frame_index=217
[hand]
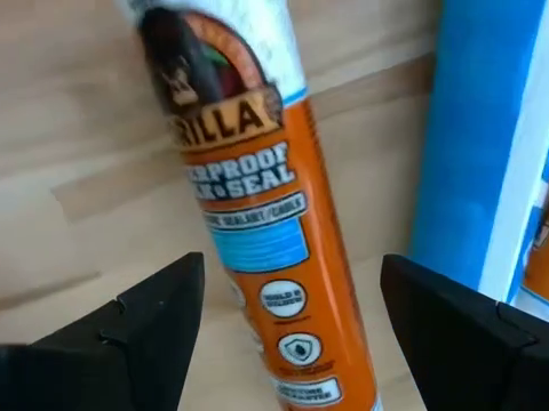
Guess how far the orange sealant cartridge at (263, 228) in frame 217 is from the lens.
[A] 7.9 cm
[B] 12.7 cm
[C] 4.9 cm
[B] 12.7 cm

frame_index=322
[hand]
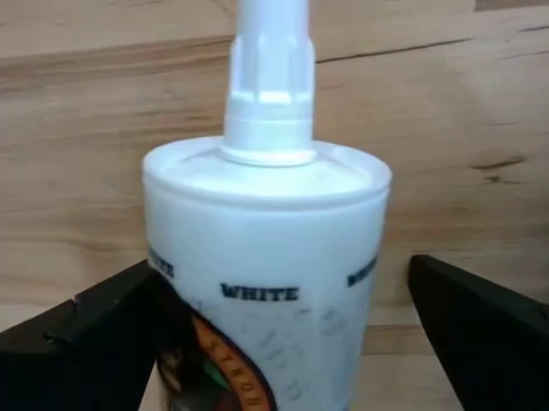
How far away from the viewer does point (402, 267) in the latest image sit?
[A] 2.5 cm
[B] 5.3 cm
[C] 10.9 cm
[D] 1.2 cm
[C] 10.9 cm

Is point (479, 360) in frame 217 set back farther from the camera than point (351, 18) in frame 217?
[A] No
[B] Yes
[A] No

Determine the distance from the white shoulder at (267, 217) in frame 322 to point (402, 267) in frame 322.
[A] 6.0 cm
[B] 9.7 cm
[A] 6.0 cm

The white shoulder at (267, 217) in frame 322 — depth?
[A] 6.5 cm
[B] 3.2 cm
[A] 6.5 cm

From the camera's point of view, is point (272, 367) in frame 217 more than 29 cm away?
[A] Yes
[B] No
[B] No

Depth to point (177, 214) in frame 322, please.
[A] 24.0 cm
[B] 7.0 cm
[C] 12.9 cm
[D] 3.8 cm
[B] 7.0 cm

